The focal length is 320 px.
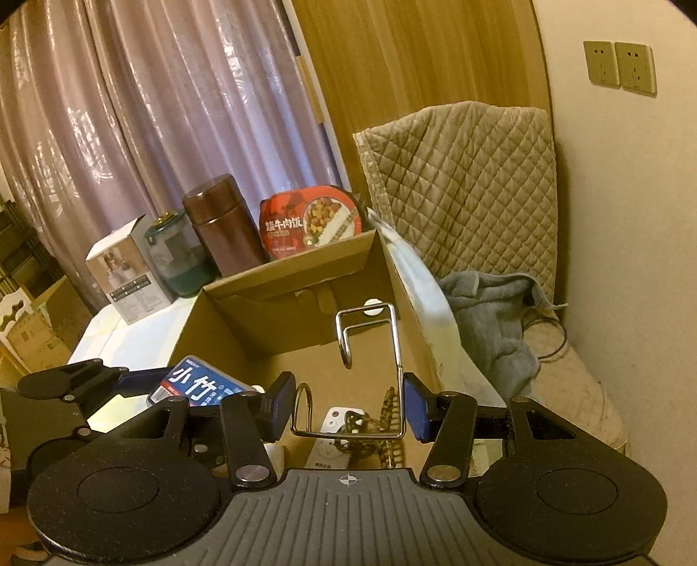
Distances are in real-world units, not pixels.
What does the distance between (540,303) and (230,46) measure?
1413 millimetres

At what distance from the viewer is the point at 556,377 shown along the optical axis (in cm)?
58.4

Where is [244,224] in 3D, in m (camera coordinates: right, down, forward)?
(-0.185, -0.139, 0.560)

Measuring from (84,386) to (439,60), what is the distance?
69.6cm

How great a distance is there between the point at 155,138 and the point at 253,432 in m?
1.561

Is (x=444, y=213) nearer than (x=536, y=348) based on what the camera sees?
Yes

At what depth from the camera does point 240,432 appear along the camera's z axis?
0.239 feet

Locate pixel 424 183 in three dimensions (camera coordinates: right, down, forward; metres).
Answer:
(0.145, -0.218, 0.565)

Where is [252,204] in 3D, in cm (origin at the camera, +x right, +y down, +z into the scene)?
(-43.1, -44.2, 140.1)

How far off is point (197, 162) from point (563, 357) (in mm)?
1549

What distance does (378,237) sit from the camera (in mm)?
331

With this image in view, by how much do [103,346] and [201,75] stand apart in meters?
1.160

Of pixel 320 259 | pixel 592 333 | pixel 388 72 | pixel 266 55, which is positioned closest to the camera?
pixel 320 259

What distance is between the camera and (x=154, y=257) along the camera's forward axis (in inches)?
22.08

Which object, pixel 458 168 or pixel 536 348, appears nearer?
pixel 458 168

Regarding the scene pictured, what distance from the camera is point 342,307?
377 mm

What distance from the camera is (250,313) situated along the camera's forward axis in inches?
14.55

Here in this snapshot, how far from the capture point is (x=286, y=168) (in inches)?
52.72

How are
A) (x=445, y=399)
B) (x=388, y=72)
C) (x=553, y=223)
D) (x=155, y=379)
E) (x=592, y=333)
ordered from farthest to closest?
(x=592, y=333) > (x=553, y=223) > (x=388, y=72) > (x=155, y=379) > (x=445, y=399)

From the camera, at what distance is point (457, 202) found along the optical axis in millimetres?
584

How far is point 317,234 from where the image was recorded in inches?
21.39

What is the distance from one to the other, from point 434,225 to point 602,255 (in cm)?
40.6

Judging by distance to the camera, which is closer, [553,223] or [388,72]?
[388,72]
